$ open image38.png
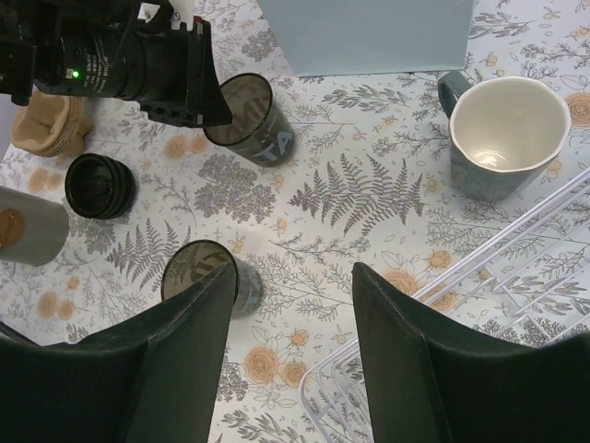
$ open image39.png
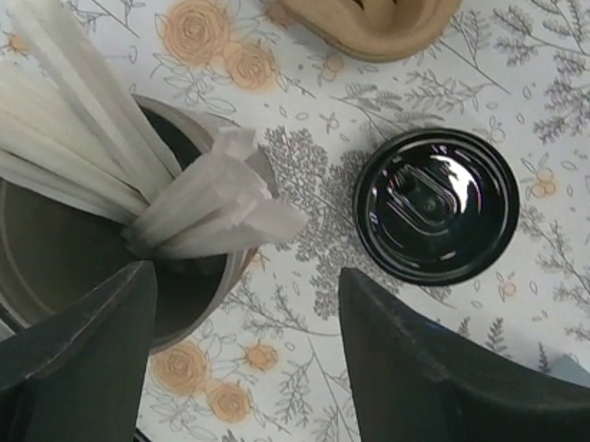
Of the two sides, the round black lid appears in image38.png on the left.
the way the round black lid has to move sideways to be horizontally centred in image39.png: left.
